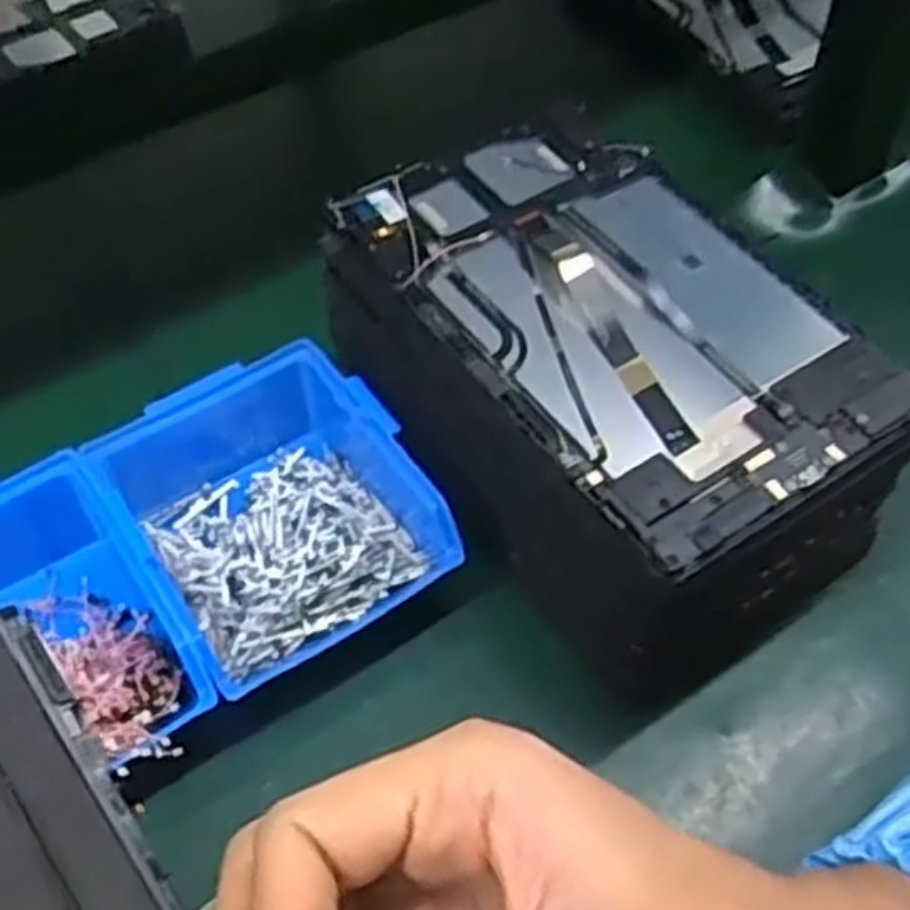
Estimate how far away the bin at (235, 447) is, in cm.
49.8
